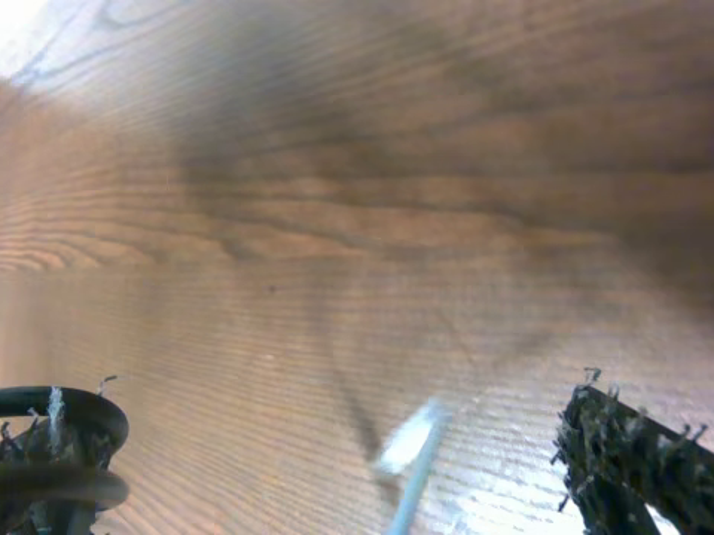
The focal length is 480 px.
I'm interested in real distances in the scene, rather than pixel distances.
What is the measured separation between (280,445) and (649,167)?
0.644 ft

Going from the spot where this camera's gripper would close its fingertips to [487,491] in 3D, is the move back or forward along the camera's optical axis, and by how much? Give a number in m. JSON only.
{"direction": "forward", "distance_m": 0.081}

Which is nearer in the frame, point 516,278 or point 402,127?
point 516,278

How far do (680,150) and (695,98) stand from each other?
16 mm

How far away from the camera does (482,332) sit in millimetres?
184

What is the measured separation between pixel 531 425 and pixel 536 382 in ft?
0.05

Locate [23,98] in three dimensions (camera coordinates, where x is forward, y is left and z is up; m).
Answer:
(0.588, 0.428, 0.217)

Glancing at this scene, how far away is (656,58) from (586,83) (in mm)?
21

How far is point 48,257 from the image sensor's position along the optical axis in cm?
46.4

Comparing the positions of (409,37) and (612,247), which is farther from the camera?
(409,37)

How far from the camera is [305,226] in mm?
248

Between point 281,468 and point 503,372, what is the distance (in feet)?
0.41

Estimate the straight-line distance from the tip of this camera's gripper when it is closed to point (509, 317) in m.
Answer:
0.10

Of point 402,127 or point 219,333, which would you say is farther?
point 219,333

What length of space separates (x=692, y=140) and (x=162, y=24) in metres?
0.38

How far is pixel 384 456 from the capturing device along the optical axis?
0.20 meters

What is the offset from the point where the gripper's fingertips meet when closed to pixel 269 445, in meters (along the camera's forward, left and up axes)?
(0.149, 0.039, -0.056)

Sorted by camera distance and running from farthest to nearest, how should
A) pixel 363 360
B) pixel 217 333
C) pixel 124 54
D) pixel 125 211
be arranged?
pixel 124 54 > pixel 125 211 > pixel 217 333 > pixel 363 360

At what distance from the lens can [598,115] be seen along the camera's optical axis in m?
0.17

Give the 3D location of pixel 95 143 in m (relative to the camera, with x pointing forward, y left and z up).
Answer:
(0.427, 0.239, 0.114)

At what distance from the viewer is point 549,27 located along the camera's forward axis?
183mm

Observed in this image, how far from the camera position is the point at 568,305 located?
168mm

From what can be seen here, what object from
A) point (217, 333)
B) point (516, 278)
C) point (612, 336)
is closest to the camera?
point (612, 336)

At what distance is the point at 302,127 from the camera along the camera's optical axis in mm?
259

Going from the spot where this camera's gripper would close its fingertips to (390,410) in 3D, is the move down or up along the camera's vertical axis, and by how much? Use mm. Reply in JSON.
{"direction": "down", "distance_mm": 26}

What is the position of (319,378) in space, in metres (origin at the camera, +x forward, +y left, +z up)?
(0.230, 0.018, -0.053)

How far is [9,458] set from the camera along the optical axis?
7.1 cm
